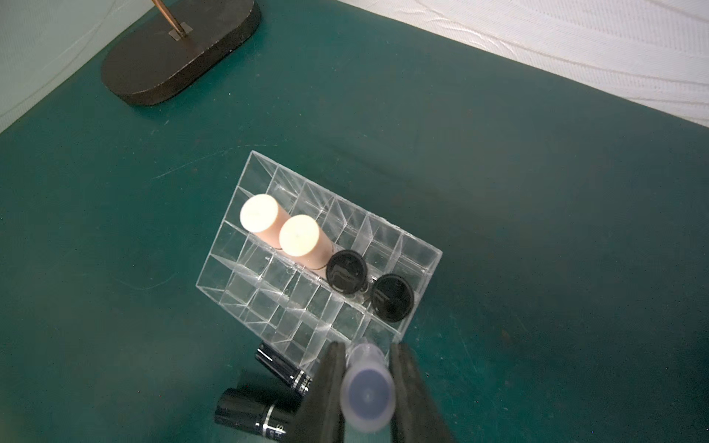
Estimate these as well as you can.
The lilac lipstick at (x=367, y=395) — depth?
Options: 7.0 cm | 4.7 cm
7.0 cm

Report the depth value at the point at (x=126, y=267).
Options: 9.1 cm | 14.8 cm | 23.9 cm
23.9 cm

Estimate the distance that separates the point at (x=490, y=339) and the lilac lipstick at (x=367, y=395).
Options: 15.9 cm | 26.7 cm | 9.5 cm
15.9 cm

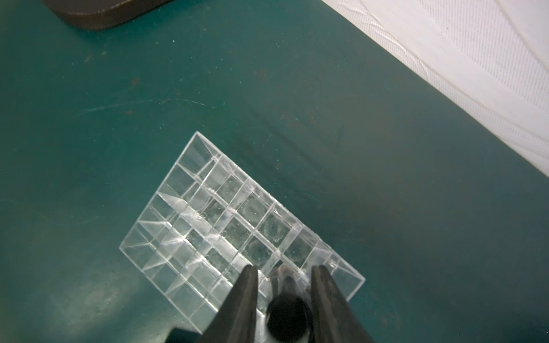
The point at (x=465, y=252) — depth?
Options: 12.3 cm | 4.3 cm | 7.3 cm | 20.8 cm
20.8 cm

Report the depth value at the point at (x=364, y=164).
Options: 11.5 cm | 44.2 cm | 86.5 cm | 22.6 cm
22.6 cm

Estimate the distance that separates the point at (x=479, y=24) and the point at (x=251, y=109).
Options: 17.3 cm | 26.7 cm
26.7 cm

